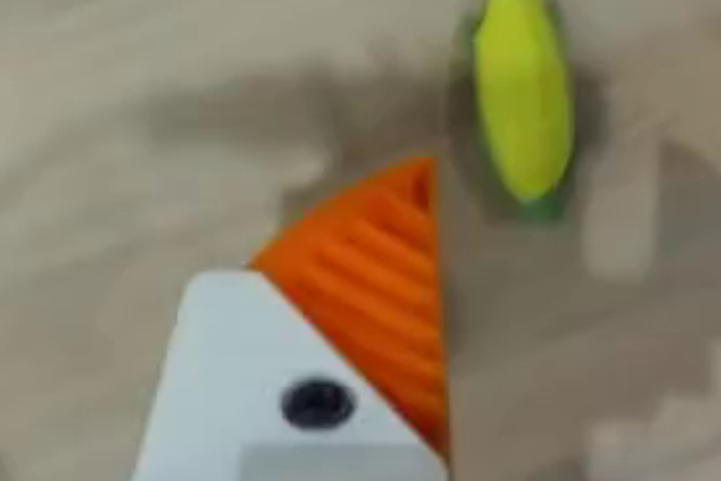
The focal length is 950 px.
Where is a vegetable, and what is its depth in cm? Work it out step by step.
Pixel: (523, 90)
Endpoints: (471, 96), (573, 96)
Apparent size = 573 - 471 = 102 px
True size ~ 3.8 cm
Depth = focal length * true size / apparent size = 950 * 3.8 / 102 = 35.4 cm
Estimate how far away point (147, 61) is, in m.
0.372
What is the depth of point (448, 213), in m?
0.375
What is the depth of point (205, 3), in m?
0.376
